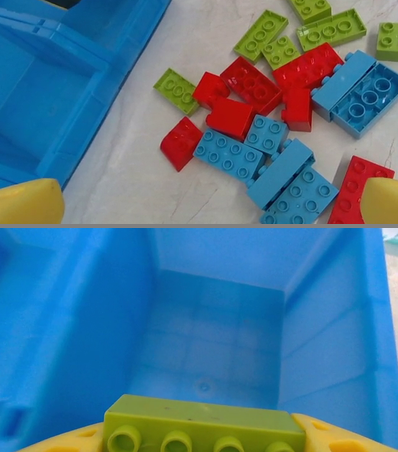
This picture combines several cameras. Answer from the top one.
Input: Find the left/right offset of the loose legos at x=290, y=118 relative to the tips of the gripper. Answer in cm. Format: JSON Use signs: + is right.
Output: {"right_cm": 7.2}
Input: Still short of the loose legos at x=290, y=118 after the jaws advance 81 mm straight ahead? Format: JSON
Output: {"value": true}
